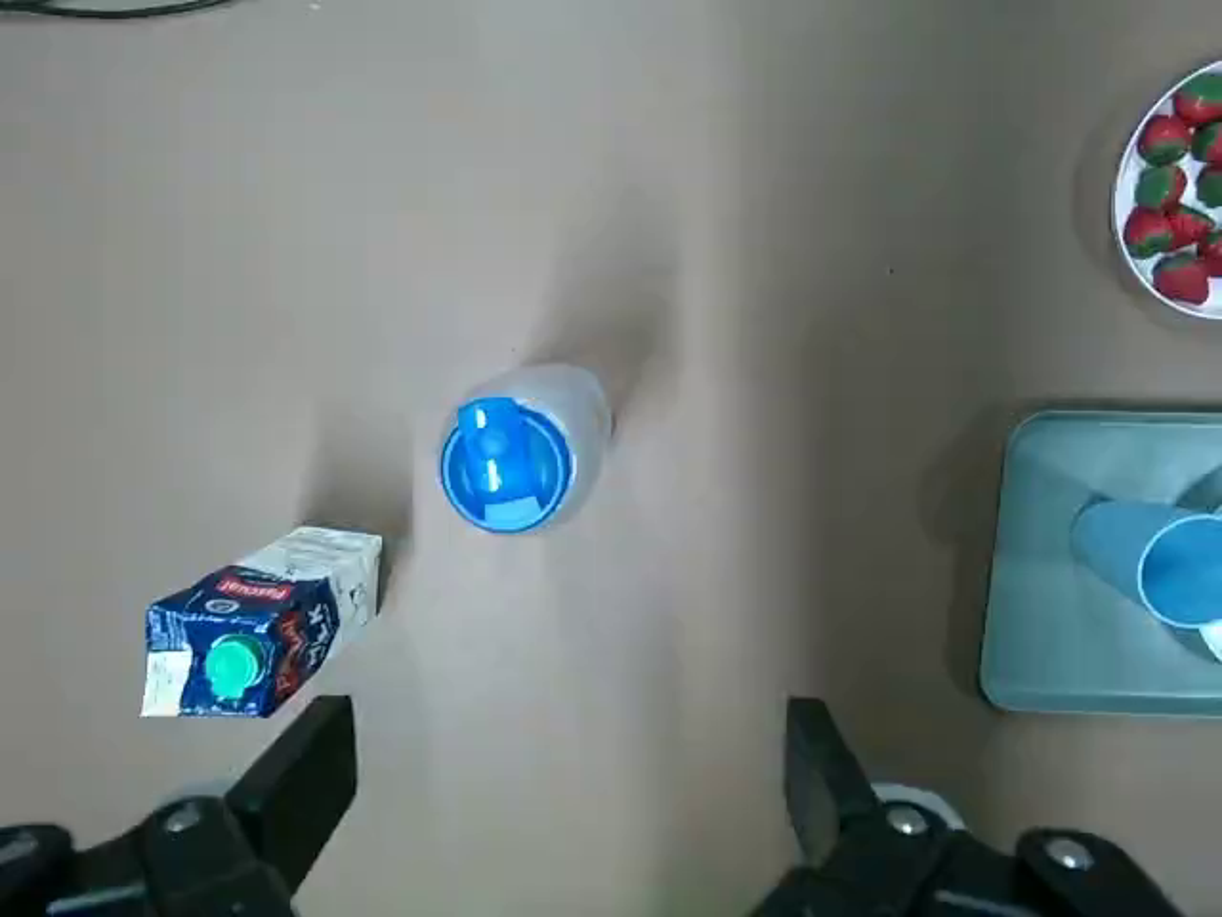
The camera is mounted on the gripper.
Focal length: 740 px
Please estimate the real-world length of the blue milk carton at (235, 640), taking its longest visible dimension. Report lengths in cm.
Looks like 19.1 cm.
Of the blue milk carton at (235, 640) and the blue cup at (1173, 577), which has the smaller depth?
The blue milk carton, it seems.
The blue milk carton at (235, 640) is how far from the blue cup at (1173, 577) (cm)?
64.7 cm
